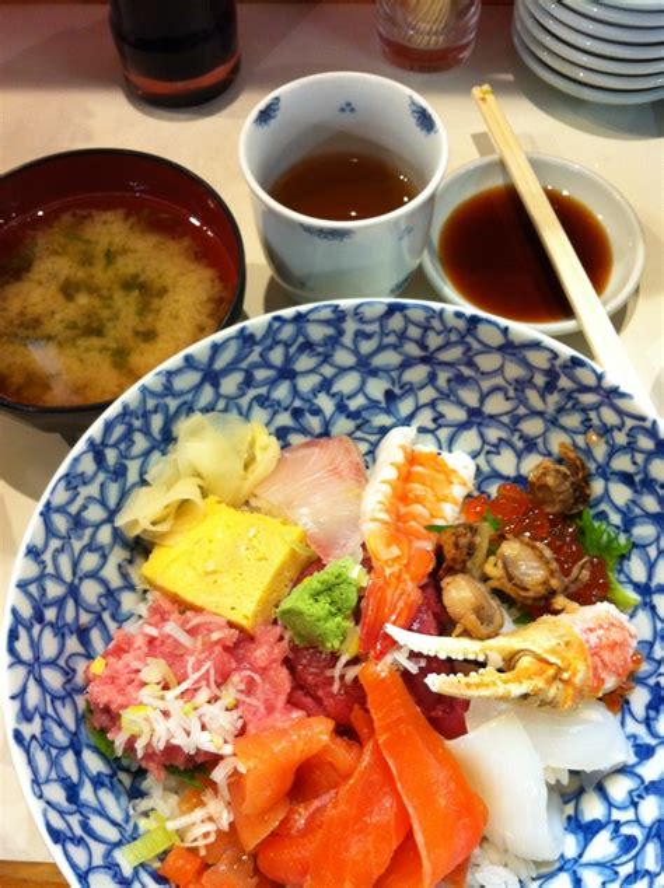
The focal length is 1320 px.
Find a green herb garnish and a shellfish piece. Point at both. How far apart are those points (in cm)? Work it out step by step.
Green herb garnish: pixel (610, 553), depth ≈ 42.1 cm
Shellfish piece: pixel (537, 658), depth ≈ 38.1 cm
Difference in the image plane ≈ 4.0 cm
Depth difference = 42.1 - 38.1 = 4.0 cm
Total distance = sqrt(difference in the image plane^2 + depth difference^2) = sqrt(4.0^2 + 4.0^2) = 5.7 cm
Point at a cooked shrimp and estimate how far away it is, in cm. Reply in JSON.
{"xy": [405, 524], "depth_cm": 42.2}
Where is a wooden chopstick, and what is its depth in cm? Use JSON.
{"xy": [559, 250], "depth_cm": 47.4}
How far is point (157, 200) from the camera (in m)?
0.49
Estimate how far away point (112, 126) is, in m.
0.57
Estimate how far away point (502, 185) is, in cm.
52.8
